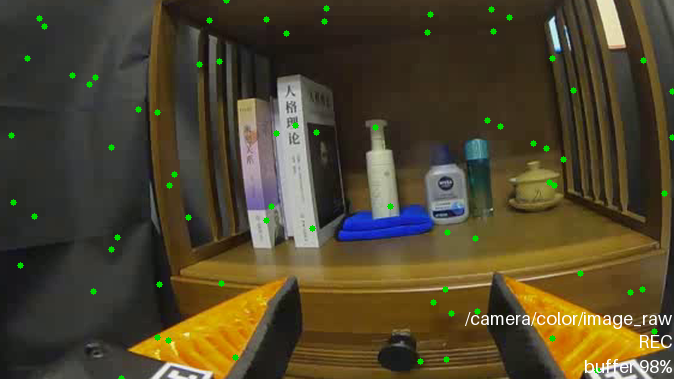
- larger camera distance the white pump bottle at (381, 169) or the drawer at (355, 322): white pump bottle
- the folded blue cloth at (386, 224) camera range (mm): 540
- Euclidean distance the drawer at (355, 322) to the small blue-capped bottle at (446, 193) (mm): 287
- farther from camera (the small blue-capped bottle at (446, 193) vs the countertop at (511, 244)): small blue-capped bottle
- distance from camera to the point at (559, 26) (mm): 494
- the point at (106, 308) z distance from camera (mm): 787
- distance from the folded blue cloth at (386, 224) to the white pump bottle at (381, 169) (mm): 113
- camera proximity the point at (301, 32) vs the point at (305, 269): point at (305, 269)
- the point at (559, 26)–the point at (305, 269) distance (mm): 549
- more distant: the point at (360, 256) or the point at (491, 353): point at (360, 256)
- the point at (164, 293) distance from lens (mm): 942
